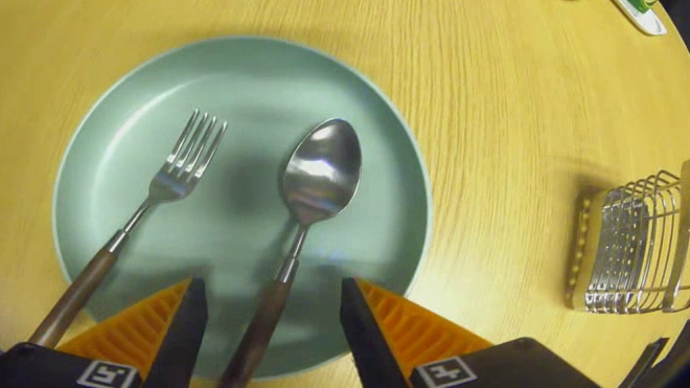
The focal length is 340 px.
Question: I need to know if the desk at (488, 99) is closer than 10 centimeters to the camera. Write 1 for yes and 0 for no.
Answer: 0

Question: What's the depth to the plate at (101, 120)? Answer in cm.
Answer: 15.7

Question: When you look at this picture and think about how far things are from the camera, which would you say is nearer, point (203, 7) or point (403, 350)?
Answer: point (403, 350)

Question: Tell me if point (453, 87) is nearer to the camera than 9 centimeters. Write 1 for yes and 0 for no.
Answer: 0

Question: How much distance separates the camera from point (117, 323)? Answer in cm.
Answer: 9.4

Question: distance camera point (83, 47)
Answer in cm.
Answer: 19.1

Question: What depth does the camera see point (304, 12) at? Answer in cm.
Answer: 21.6

